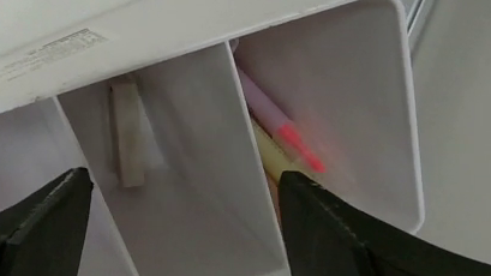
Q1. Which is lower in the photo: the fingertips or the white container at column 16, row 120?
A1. The fingertips

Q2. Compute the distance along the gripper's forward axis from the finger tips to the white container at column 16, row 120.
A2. 0.063 metres

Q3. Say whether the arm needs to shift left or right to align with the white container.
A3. Left

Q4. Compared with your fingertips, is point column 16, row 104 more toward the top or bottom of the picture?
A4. Top

